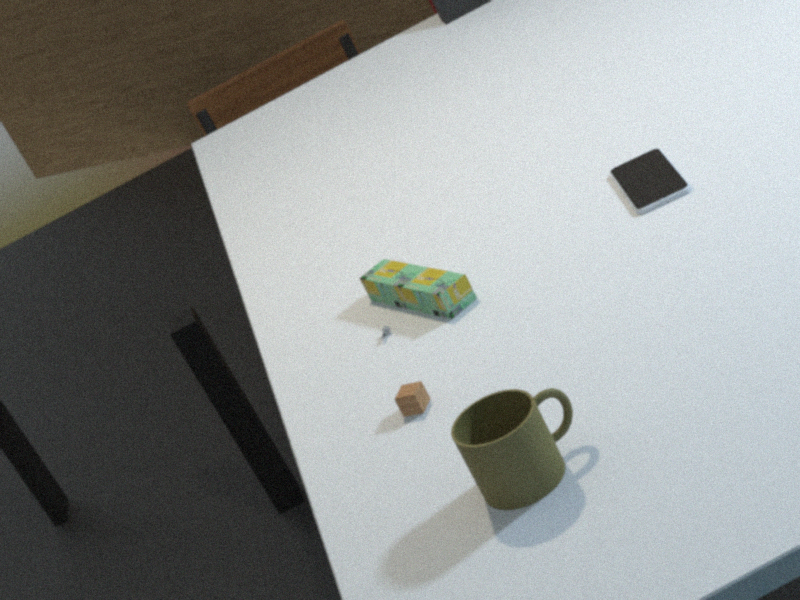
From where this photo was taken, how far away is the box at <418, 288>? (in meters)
1.91 m
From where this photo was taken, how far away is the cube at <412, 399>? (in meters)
1.71 m
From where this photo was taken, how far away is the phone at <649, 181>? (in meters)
1.95 m
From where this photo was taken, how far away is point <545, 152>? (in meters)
2.20 m
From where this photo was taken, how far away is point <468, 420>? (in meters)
1.52 m
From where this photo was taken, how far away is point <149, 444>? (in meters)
4.05 m
